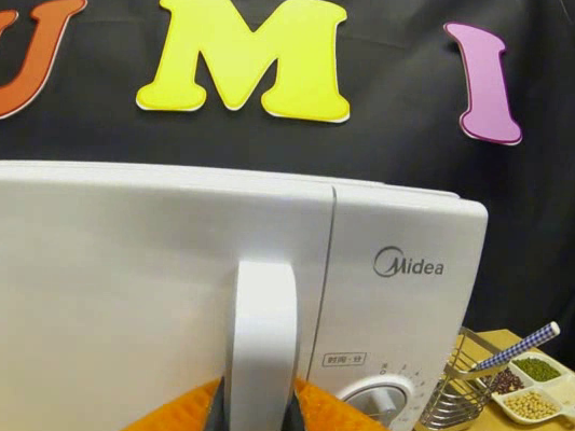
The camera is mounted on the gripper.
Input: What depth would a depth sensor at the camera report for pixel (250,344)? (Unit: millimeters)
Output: 96 mm
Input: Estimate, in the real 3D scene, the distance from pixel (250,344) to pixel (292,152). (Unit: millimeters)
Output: 512 mm
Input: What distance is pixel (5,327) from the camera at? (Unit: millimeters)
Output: 107 mm
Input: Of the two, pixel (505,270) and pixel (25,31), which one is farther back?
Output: pixel (505,270)
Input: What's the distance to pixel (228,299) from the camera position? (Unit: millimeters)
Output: 117 mm
